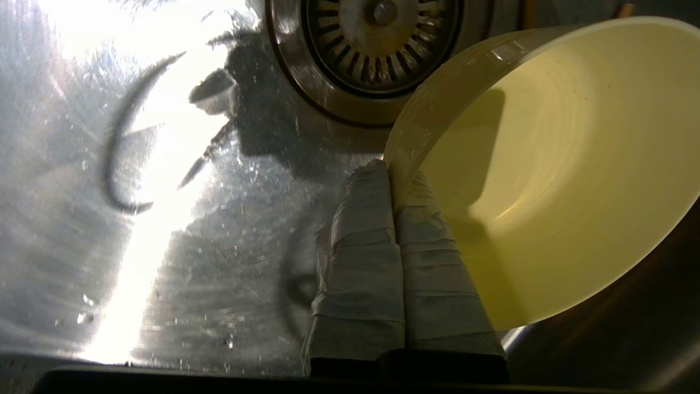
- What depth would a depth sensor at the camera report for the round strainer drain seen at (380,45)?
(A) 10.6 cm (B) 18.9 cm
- B
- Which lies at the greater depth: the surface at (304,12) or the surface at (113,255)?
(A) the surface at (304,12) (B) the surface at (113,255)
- B
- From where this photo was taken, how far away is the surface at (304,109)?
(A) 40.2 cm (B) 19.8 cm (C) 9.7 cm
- B
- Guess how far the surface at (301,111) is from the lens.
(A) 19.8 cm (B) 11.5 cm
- A
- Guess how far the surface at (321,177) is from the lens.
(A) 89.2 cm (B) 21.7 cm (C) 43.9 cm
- B
